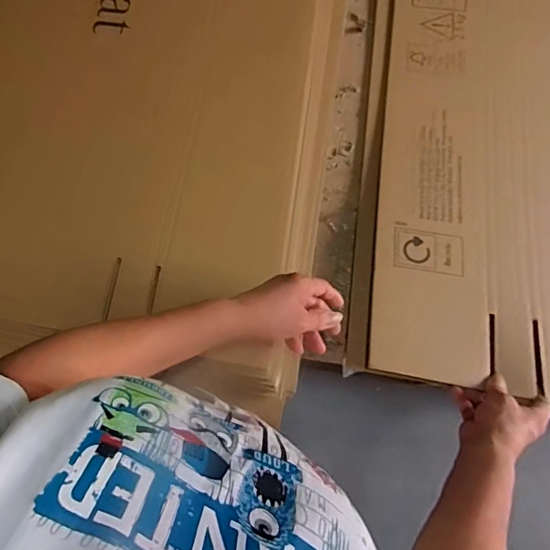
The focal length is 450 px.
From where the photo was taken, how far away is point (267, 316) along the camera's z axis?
464 mm

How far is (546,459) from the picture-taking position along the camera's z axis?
180.6cm

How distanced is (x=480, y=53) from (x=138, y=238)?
0.684m

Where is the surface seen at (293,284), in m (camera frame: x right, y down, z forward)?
(0.014, 0.009, 0.494)

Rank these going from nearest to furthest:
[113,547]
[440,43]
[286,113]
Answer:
[113,547] → [286,113] → [440,43]

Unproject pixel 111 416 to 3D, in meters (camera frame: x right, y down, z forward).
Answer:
(-0.098, 0.083, 0.259)

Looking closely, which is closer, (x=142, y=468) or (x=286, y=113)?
(x=142, y=468)

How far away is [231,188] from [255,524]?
1.472ft

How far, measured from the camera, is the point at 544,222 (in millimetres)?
767

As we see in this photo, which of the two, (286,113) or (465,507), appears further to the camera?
(286,113)

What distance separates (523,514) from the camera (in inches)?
69.86

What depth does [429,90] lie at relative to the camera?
0.806 m

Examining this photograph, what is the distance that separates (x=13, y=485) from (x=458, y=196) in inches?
27.97

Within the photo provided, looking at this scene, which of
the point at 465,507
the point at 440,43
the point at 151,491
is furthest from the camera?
the point at 440,43

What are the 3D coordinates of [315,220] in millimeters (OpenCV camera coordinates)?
(54, -85, 704)

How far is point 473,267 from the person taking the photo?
716 mm

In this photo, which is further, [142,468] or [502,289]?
[502,289]

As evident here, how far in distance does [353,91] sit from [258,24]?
0.199 m

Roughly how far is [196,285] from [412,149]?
16.80 inches

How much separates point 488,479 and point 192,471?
1.278 ft

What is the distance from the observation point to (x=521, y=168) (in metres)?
0.794

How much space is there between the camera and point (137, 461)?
0.799ft

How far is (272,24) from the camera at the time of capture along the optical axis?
72.2 cm
